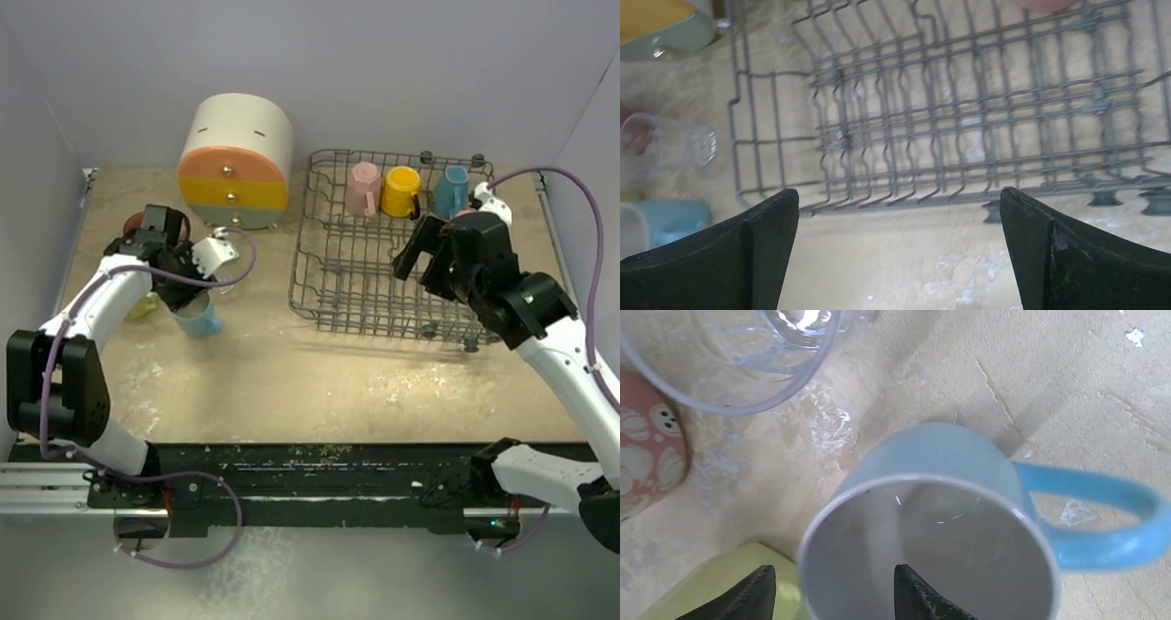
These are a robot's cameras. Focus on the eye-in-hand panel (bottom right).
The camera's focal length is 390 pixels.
Question: Sideways distance, fingertips to the light blue mug near column 931, row 535?
[A] left: 2.1 in [B] right: 2.1 in
Answer: B

Question: So how far away from us is the light blue mug near column 931, row 535 in this picture?
[A] 16.4 in [B] 9.1 in
Answer: B

